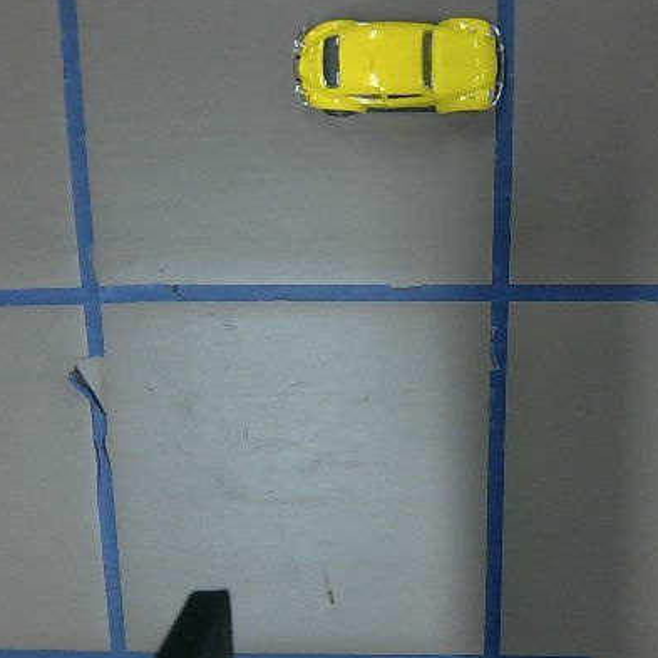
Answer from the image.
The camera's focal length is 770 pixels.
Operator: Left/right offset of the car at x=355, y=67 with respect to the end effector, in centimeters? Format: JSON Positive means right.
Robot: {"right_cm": -3.7}
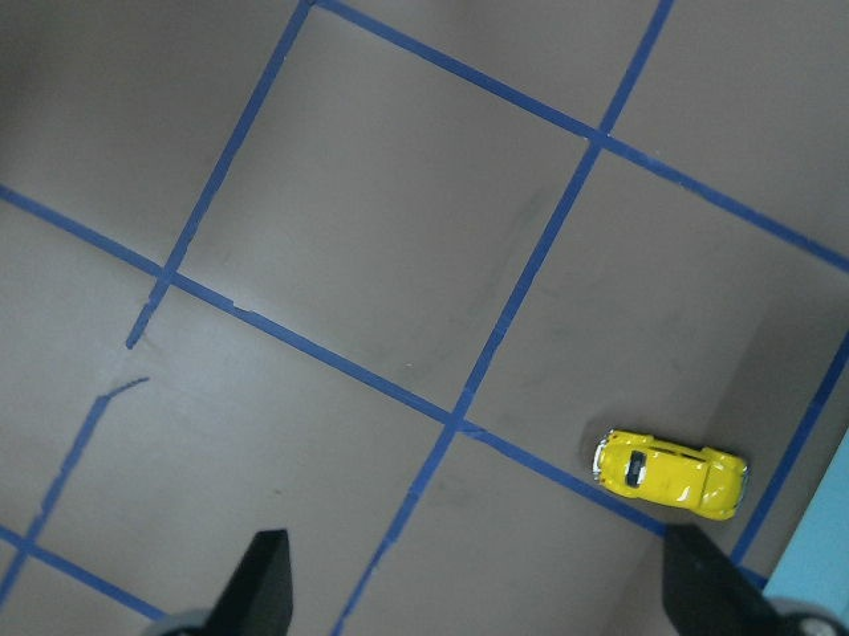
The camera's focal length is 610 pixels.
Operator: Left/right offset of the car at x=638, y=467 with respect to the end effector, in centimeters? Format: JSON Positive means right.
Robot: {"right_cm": 13.8}
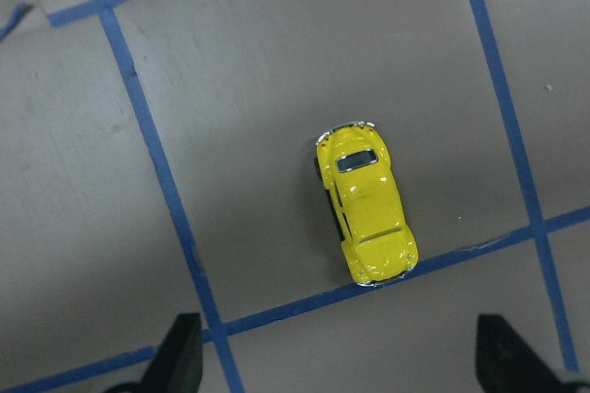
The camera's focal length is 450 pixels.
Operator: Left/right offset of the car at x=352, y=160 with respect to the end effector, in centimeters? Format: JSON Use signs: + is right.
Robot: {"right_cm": 2.0}
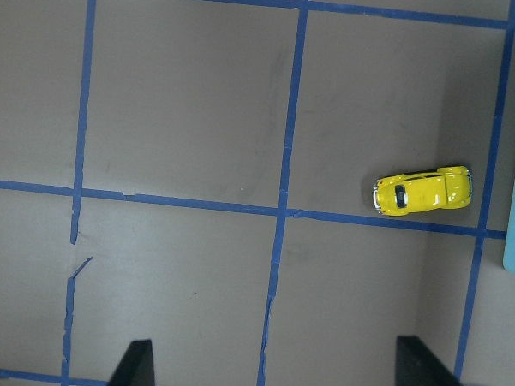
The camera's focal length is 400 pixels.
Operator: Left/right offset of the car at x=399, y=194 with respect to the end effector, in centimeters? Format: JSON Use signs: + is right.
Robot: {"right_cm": 16.3}
